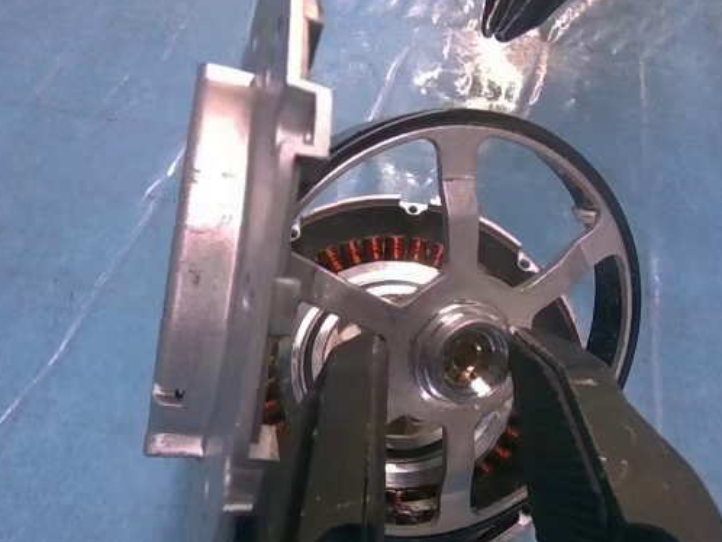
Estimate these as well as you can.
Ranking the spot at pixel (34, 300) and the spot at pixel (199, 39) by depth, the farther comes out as the spot at pixel (199, 39).
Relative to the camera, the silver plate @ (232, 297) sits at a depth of 3.1 inches.
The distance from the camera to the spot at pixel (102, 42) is 9.8 inches.
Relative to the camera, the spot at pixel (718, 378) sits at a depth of 6.3 inches.
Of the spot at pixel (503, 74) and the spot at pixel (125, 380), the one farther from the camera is the spot at pixel (503, 74).
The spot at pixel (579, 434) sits 2.7 inches from the camera.
